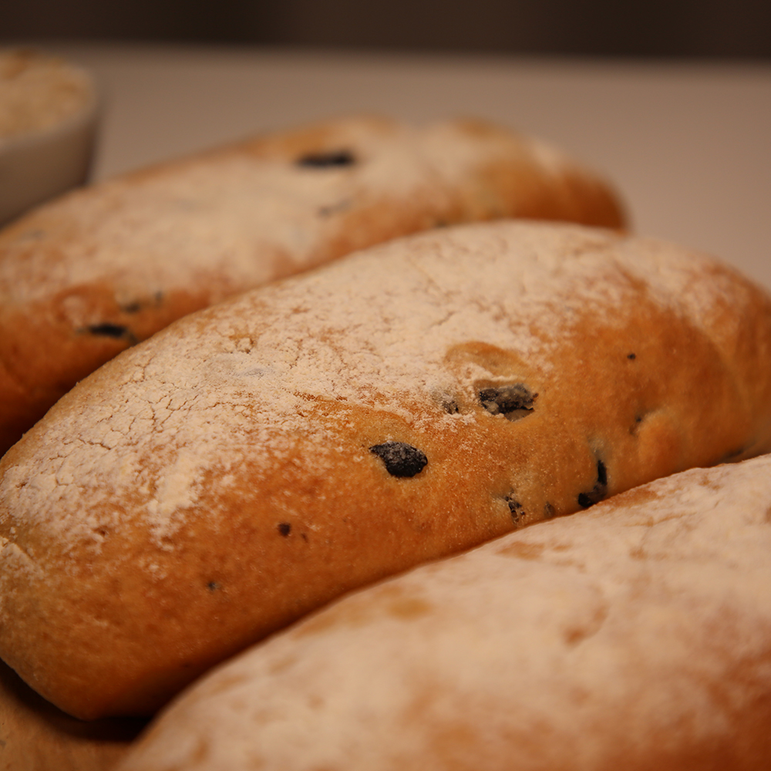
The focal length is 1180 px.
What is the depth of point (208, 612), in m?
0.24
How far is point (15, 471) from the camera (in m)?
0.25
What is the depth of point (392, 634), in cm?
21.7
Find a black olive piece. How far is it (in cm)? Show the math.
Pixel: (400, 458)
Edges: (370, 447), (423, 466)
Size in pixels = √((423 - 370)² + (466 - 447)²) = 56 px
True size ≈ 1.2 cm
Depth = focal length × true size / size in pixels = 1180 × 1.2 / 56 = 25.3 cm
